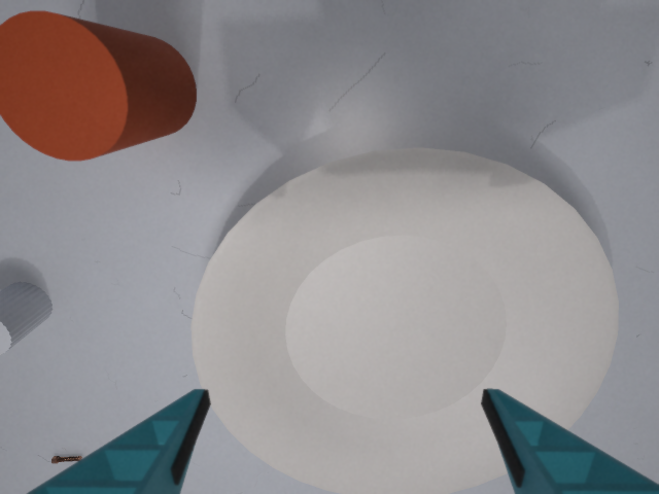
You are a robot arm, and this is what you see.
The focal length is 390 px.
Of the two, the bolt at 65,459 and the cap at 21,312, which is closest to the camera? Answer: The cap
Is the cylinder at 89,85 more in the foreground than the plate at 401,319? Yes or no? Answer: Yes
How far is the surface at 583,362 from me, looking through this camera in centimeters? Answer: Approx. 20.2 centimeters
